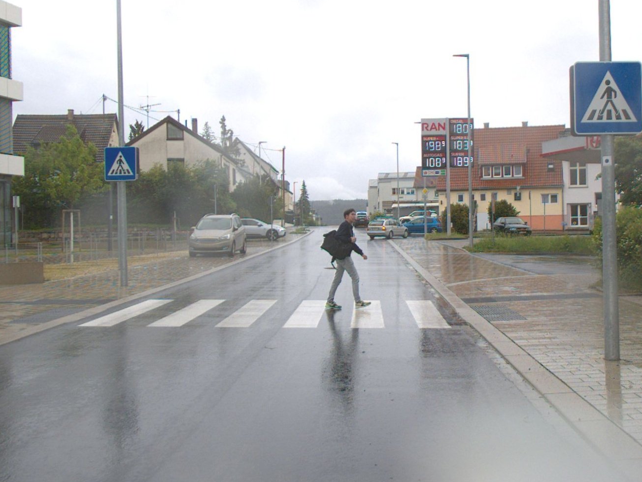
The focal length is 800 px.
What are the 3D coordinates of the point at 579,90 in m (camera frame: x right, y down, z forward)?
(2.78, -1.54, 8.34)

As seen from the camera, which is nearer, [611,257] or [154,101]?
[611,257]

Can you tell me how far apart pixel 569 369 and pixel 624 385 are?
555mm

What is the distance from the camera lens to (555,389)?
8.41 meters

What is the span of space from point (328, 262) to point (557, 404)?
763 cm

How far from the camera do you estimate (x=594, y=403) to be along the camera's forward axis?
6.49 meters

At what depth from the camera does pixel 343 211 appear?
1423cm

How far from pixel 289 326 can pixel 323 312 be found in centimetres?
187

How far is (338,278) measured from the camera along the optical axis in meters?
14.3

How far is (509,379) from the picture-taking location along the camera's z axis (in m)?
7.73

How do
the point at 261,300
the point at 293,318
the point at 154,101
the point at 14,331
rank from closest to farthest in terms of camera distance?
the point at 14,331, the point at 293,318, the point at 261,300, the point at 154,101

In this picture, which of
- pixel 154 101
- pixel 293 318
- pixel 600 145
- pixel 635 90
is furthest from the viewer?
pixel 600 145

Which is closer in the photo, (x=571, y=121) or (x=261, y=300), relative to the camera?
(x=571, y=121)

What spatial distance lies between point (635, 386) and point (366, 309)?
6.58 meters

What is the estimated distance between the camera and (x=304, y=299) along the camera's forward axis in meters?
15.4

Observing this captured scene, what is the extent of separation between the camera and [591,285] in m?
16.3

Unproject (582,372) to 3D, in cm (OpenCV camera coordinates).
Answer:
(264, 127, 790)

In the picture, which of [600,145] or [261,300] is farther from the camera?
[600,145]

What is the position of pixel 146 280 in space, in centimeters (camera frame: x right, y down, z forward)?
(-419, 91, 1961)

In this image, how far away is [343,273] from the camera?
14.4 m

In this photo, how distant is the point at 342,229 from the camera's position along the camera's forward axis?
14060mm

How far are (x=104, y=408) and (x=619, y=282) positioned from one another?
11.7 meters

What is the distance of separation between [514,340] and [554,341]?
0.89m
